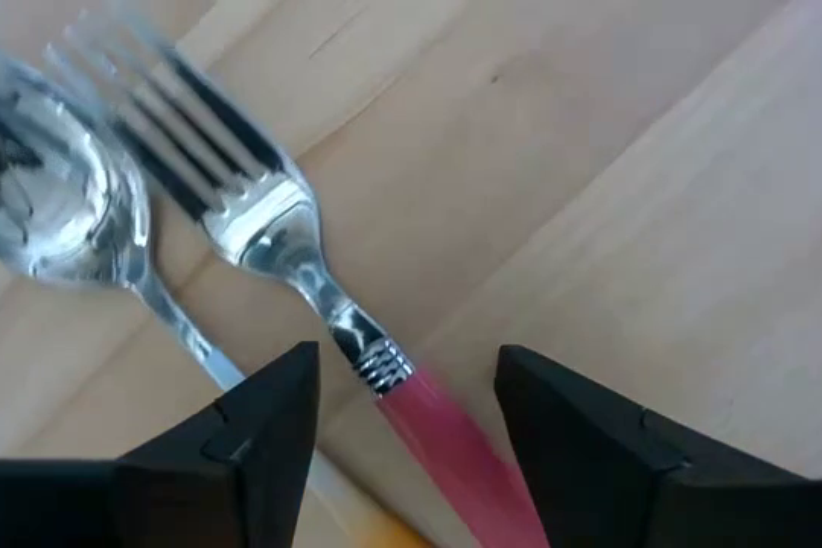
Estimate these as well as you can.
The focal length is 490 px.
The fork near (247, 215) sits 2 inches from the gripper's fingertips.
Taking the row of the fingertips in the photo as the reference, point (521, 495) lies below it.
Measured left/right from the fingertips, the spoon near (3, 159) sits 3 inches left.
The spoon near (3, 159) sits 4 inches from the camera.
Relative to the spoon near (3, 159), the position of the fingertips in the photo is lower.
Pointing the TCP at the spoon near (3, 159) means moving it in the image up.
